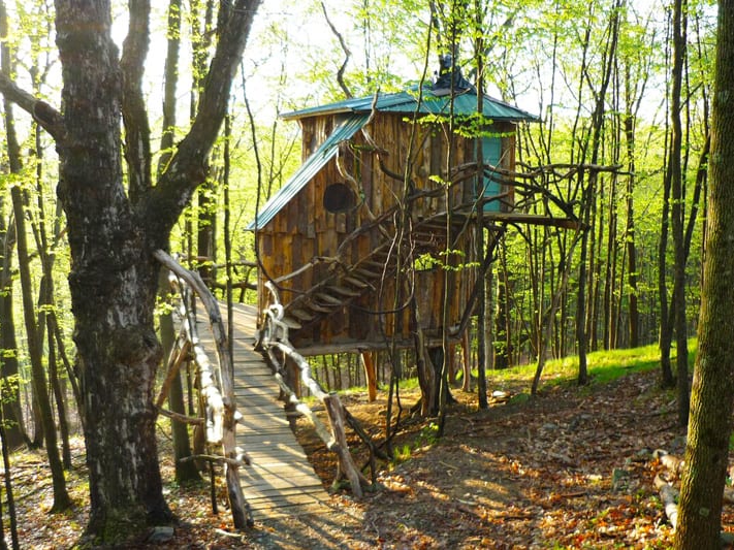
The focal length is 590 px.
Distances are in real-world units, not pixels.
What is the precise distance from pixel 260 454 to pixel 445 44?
6.59 metres

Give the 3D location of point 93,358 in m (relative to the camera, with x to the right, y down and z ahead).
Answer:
(-2.89, 0.88, 6.25)

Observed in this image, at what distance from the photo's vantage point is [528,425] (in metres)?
9.85

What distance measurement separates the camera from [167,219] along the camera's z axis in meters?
6.74

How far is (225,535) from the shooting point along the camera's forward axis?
6.32m

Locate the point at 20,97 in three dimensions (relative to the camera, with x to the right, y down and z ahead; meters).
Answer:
(-3.53, -1.81, 6.03)

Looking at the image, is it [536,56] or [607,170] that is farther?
[536,56]

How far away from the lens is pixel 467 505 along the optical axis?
7.15m

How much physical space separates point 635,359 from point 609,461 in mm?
6695

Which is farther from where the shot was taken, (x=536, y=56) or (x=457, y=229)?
(x=536, y=56)

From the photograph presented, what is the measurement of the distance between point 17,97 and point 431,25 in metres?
5.14

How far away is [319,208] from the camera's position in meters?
12.2

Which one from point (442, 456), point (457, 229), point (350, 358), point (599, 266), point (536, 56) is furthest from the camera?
point (350, 358)

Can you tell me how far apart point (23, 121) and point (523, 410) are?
459 inches

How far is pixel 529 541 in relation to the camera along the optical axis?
19.2 feet

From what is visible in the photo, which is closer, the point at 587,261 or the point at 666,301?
the point at 666,301

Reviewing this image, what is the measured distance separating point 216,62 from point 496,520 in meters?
5.99

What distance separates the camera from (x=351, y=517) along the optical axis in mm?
6860

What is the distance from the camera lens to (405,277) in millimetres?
12565

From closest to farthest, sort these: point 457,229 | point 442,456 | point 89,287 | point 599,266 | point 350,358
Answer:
point 89,287
point 442,456
point 457,229
point 599,266
point 350,358

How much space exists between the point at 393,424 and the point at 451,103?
6546 millimetres

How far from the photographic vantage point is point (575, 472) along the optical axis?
24.7ft

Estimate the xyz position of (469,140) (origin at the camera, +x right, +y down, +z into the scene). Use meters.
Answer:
(2.30, -3.01, 13.12)
